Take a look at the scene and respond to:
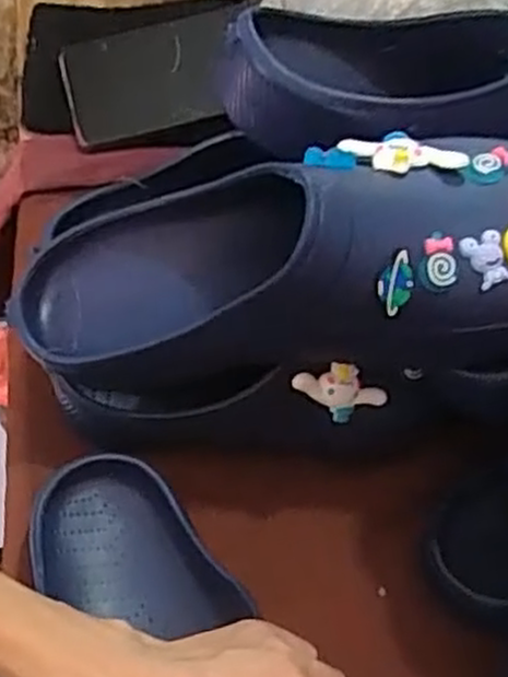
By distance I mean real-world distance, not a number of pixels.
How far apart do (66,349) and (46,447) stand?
0.265 feet

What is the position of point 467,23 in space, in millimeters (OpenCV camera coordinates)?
(120, -176, 520)

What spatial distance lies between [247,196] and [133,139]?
17.9 cm

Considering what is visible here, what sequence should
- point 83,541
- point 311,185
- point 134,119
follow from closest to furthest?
1. point 311,185
2. point 83,541
3. point 134,119

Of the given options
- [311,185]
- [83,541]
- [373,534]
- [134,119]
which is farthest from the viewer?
[134,119]

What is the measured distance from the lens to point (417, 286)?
1.283 ft

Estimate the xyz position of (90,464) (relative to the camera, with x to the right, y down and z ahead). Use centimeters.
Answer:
(-9.3, 7.1, 46.1)

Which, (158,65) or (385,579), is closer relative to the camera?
(385,579)

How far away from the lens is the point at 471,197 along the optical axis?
0.41 meters

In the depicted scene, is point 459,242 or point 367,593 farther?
point 367,593

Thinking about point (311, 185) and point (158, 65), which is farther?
point (158, 65)

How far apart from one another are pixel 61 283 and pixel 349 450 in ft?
0.65

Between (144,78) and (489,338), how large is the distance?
339 mm

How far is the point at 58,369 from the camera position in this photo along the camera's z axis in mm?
443

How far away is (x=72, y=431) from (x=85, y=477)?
0.144 feet

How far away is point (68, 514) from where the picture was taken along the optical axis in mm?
456

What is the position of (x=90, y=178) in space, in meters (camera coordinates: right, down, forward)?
(-0.116, -0.109, 0.600)

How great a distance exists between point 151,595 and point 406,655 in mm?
157

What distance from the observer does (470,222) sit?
40.4cm

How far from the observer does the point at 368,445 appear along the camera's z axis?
0.51 m

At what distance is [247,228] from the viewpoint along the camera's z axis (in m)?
0.46

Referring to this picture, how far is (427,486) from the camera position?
0.50 m

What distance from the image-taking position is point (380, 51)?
1.744 feet
